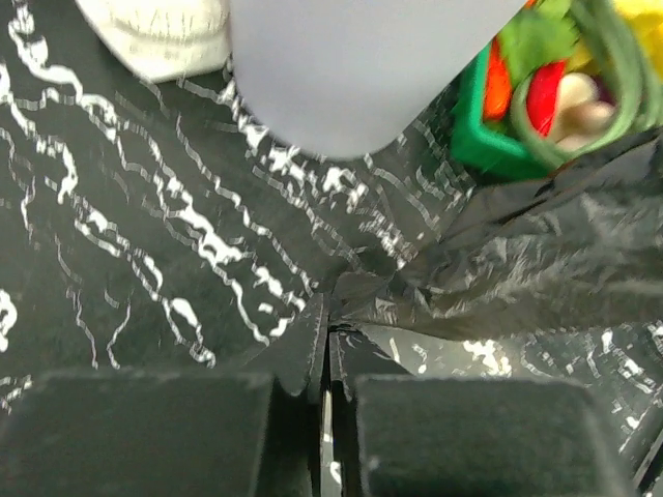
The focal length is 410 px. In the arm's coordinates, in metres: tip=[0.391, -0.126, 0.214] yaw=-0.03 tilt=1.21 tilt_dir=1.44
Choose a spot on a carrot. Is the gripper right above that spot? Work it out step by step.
Carrot: pixel (498, 82)
Going straight down, the gripper lands at: (269, 351)
Offset right in the image ≈ 0.212 m
Offset up in the image ≈ 0.269 m
Image right, in the arm's axes = (cos(yaw), sin(yaw)) = (cos(-0.03), sin(-0.03)) = (1.000, -0.030)
Image up, in the arm's axes = (-sin(yaw), cos(yaw)) = (0.030, 1.000)
Move = offset right × image right + offset up × image up = 0.212 × (1.000, -0.030) + 0.269 × (0.030, 1.000) = (0.220, 0.263) m
New position = tip + move = (0.391, -0.126) + (0.220, 0.263) = (0.611, 0.137) m
Distance to move = √(0.220² + 0.263²) = 0.343 m
Lined up (within 0.02 m)? 0.343 ≥ 0.02, so no
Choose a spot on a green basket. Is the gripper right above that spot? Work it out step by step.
Green basket: pixel (487, 150)
Going straight down, the gripper lands at: (269, 351)
Offset right in the image ≈ 0.194 m
Offset up in the image ≈ 0.191 m
Image right, in the arm's axes = (cos(yaw), sin(yaw)) = (cos(-0.03), sin(-0.03)) = (1.000, -0.030)
Image up, in the arm's axes = (-sin(yaw), cos(yaw)) = (0.030, 1.000)
Move = offset right × image right + offset up × image up = 0.194 × (1.000, -0.030) + 0.191 × (0.030, 1.000) = (0.200, 0.185) m
New position = tip + move = (0.391, -0.126) + (0.200, 0.185) = (0.591, 0.059) m
Distance to move = √(0.200² + 0.185²) = 0.272 m
Lined up (within 0.02 m)? 0.272 ≥ 0.02, so no
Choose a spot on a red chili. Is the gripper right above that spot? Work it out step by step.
Red chili: pixel (542, 95)
Going straight down, the gripper lands at: (269, 351)
Offset right in the image ≈ 0.255 m
Offset up in the image ≈ 0.256 m
Image right, in the arm's axes = (cos(yaw), sin(yaw)) = (cos(-0.03), sin(-0.03)) = (1.000, -0.030)
Image up, in the arm's axes = (-sin(yaw), cos(yaw)) = (0.030, 1.000)
Move = offset right × image right + offset up × image up = 0.255 × (1.000, -0.030) + 0.256 × (0.030, 1.000) = (0.263, 0.248) m
New position = tip + move = (0.391, -0.126) + (0.263, 0.248) = (0.654, 0.122) m
Distance to move = √(0.263² + 0.248²) = 0.361 m
Lined up (within 0.02 m)? 0.361 ≥ 0.02, so no
